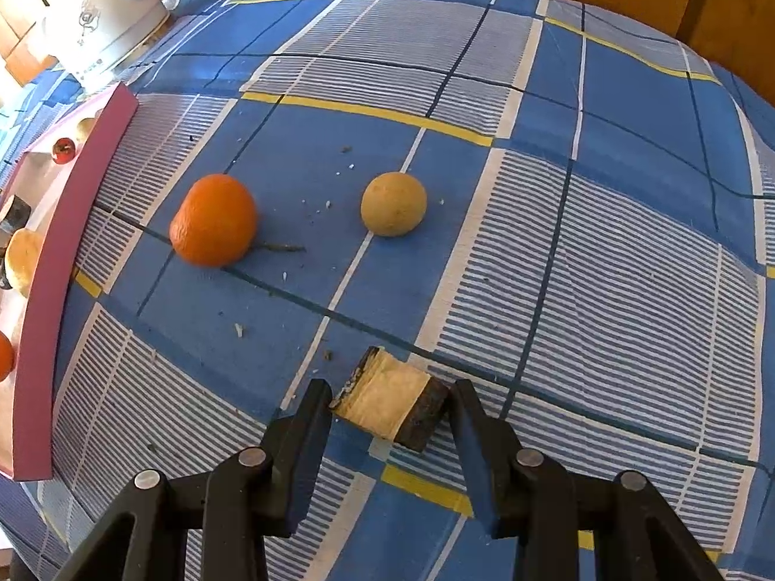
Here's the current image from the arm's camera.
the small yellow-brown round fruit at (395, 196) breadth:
26 millimeters
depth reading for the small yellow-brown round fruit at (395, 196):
136 millimeters
